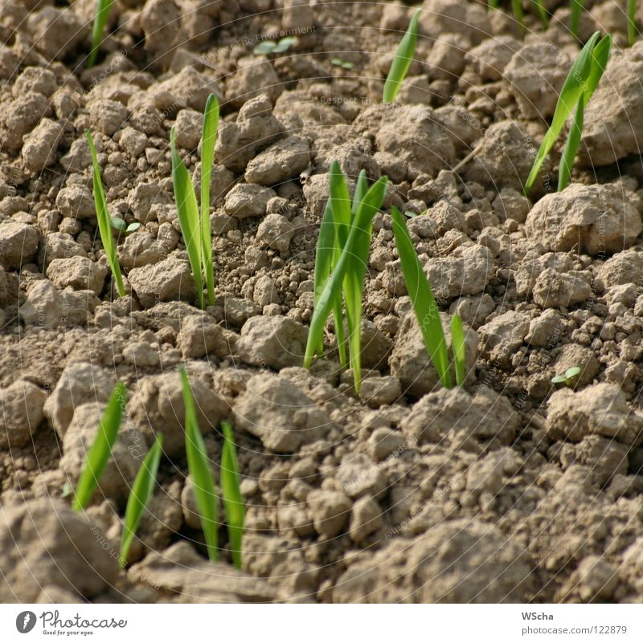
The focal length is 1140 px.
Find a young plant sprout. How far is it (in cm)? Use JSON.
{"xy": [344, 262], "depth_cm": 41.5}
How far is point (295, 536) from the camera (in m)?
0.402
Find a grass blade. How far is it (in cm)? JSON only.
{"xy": [206, 190], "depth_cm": 46.5}
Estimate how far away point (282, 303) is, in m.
0.483
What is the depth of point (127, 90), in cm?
56.3
